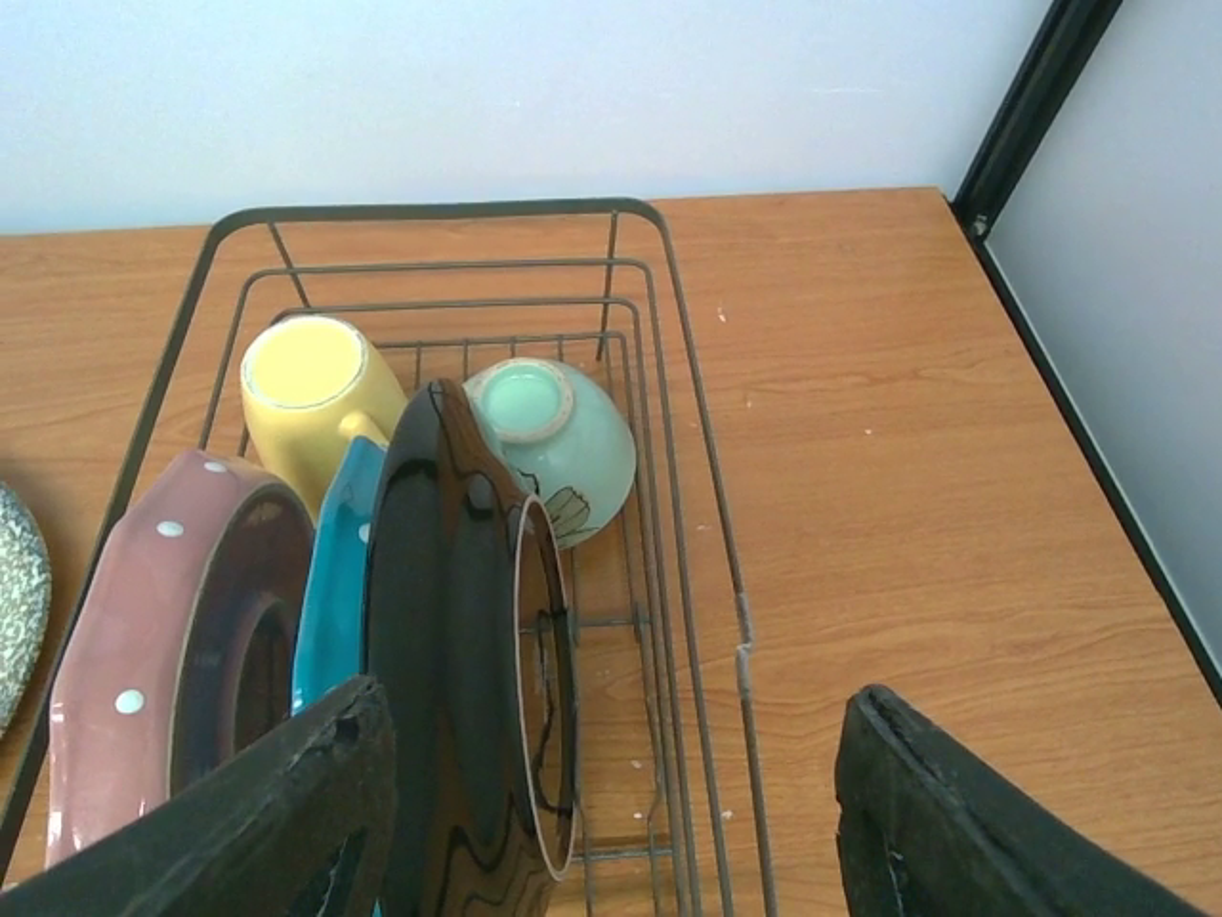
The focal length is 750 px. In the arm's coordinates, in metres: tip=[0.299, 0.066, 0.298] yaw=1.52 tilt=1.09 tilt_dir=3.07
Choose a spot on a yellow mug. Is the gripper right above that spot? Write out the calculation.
Yellow mug: pixel (316, 392)
Spot straight below the gripper: (600, 893)
Offset right in the image ≈ -0.132 m
Offset up in the image ≈ 0.186 m
Image right, in the arm's axes = (cos(yaw), sin(yaw)) = (cos(1.52), sin(1.52)) = (0.051, 0.999)
Image up, in the arm's axes = (-sin(yaw), cos(yaw)) = (-0.999, 0.051)
Move = offset right * image right + offset up * image up = -0.132 * (0.051, 0.999) + 0.186 * (-0.999, 0.051) = (-0.193, -0.122) m
Target = tip + move = (0.299, 0.066) + (-0.193, -0.122) = (0.106, -0.056) m
Length of the move = sqrt((-0.193)^2 + (-0.122)^2) = 0.228 m
Lined up (within 0.02 m)? 0.228 >= 0.02, so no
